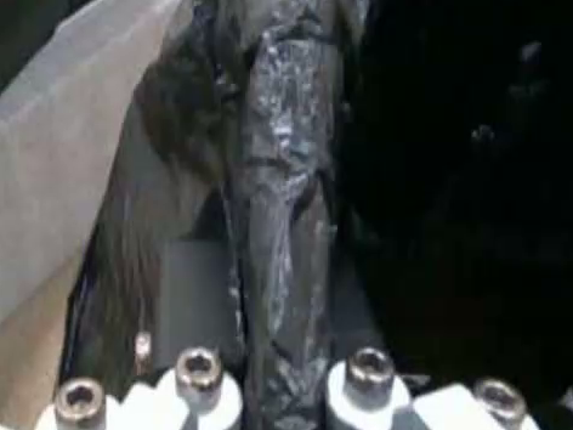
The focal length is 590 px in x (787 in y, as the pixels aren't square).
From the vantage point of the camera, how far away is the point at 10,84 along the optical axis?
43.3cm

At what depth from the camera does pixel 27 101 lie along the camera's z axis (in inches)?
17.38

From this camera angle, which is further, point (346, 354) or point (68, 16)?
point (68, 16)

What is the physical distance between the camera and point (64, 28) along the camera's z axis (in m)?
0.479

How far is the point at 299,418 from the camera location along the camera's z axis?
0.089m

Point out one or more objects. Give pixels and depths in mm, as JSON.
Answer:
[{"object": "black liner", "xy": [283, 278], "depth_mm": 94}]

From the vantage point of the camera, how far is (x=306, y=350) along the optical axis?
0.092 meters

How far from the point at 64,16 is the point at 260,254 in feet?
1.442

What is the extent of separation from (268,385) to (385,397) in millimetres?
17

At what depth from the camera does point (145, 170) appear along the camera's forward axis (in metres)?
0.137

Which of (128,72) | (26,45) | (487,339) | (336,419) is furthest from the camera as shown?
(128,72)

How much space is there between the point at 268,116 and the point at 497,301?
16.7 cm

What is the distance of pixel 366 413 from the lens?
0.290 ft

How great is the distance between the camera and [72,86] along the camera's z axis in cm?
47.9

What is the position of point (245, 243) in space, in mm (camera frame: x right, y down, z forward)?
(-7, 4, 98)

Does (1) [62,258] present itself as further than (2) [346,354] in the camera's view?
Yes

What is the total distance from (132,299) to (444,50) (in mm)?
115

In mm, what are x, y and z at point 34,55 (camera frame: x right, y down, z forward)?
(-204, -98, 453)
